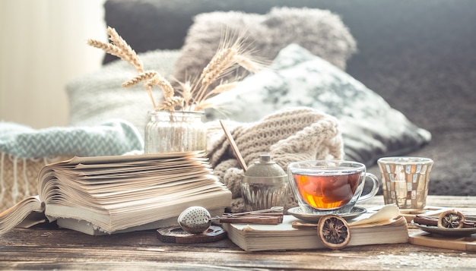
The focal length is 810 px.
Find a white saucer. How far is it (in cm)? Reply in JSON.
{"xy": [317, 217], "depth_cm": 101.7}
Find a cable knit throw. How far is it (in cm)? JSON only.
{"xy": [274, 142], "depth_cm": 129.4}
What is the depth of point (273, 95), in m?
1.857
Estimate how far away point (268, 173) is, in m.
1.147
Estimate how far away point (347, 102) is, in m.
1.874
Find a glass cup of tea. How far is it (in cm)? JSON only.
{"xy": [329, 185], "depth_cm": 105.0}
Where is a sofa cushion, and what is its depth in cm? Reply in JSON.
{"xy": [326, 97], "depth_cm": 186.4}
